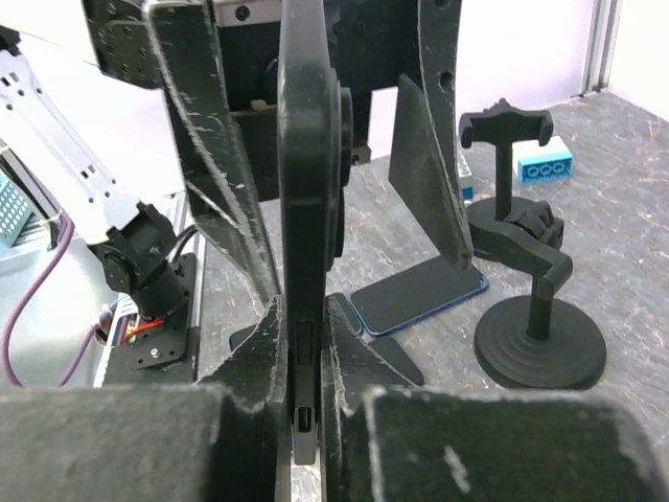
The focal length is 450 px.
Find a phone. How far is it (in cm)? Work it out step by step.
Location: (407, 297)
Opposite edges: (360, 317), (475, 268)
Size in the image = √((475 − 360)² + (317 − 268)²) = 125 px
True size ≈ 14.4 cm
Distance from the camera = focal length × true size ÷ size in the image = 450 × 14.4 ÷ 125 = 51.8 cm
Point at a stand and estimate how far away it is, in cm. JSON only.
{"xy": [539, 344], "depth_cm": 41.4}
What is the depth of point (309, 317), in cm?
9.4
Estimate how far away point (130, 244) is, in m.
0.50
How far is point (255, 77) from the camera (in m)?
0.20
